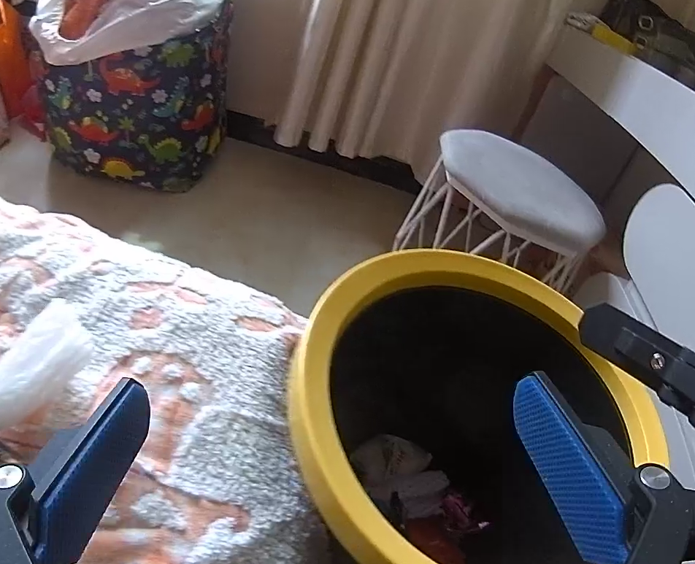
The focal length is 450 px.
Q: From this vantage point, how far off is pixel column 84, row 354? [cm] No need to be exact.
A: 17 cm
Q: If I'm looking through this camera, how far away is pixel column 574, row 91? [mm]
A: 1117 mm
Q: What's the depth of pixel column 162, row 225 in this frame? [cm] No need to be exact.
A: 102 cm
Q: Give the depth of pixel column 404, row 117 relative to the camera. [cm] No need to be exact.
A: 123 cm
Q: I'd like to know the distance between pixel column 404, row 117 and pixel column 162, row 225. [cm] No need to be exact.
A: 73 cm
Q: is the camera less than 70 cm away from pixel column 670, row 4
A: Nope
